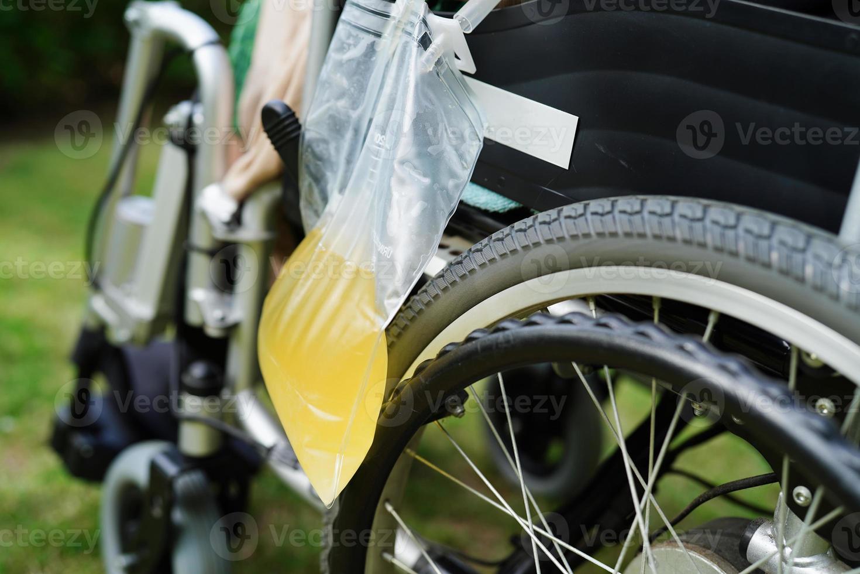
Input: Give me the range from the camera to the yellow urine in bag. No need to be exact. Tell me briefly.
Output: That's 39 in.
Input: Is the black rubber grip's width under 0.7 in? Write 1 for yes and 0 for no.
Output: 0
Input: Give me the direct distance from the black rubber grip at (283, 134) to the yellow urine in bag at (325, 361). No need to be exact. Tell me briefly.
Output: Around 9 in.
Input: The yellow urine in bag — how wide is it in reality? No need to be exact. Tell me briefly.
Output: I'd estimate 4 in.
Input: Figure out the length of the yellow urine in bag. No need to be exact. Tell me briefly.
Output: Probably 9 in.
